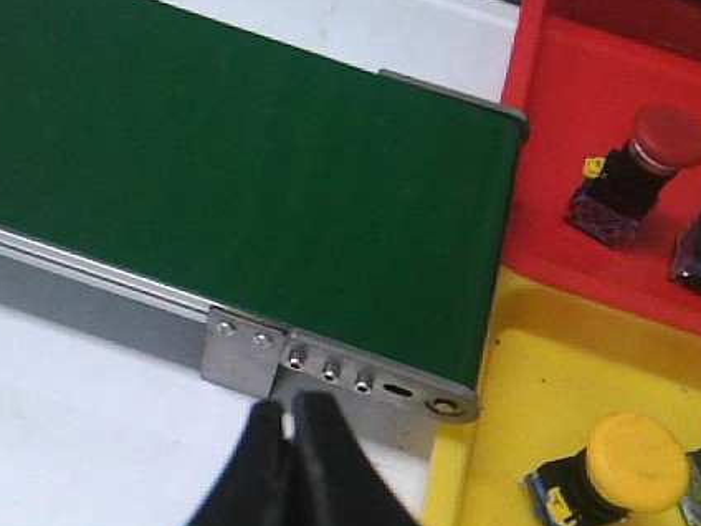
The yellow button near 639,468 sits 22.5 cm from the gripper's fingertips.
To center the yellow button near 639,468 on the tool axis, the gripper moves 12.4 cm right and 11.1 cm down.
